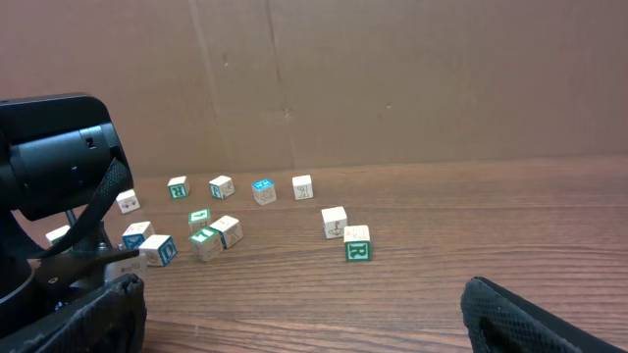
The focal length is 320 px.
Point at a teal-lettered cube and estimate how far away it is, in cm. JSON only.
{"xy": [356, 231], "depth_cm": 38.6}
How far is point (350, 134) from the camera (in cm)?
61.8
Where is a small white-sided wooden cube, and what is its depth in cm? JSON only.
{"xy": [335, 216], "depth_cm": 42.4}
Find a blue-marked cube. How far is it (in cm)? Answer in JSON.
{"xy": [265, 195], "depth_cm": 53.8}
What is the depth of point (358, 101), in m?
0.588
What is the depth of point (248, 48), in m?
0.584
